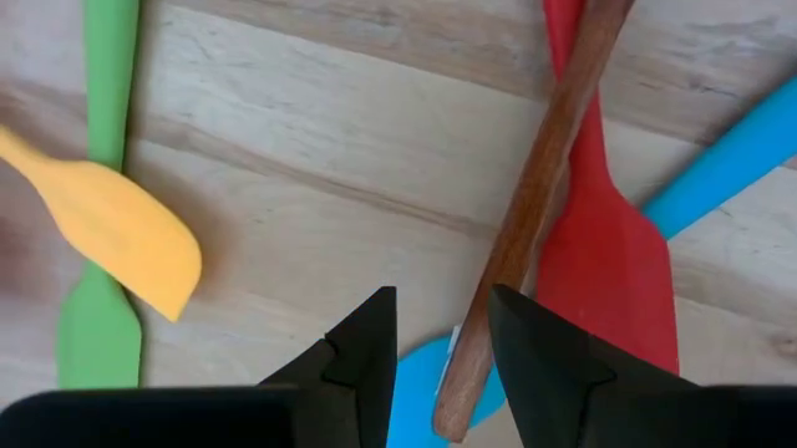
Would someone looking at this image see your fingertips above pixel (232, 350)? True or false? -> true
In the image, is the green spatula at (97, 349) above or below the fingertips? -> below
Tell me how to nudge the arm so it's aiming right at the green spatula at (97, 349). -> left by 5.3 inches; down by 1.8 inches
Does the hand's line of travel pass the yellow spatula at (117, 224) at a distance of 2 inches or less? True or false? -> false
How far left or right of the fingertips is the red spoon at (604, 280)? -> right by 1.8 inches
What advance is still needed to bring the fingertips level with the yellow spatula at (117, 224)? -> 1.3 inches
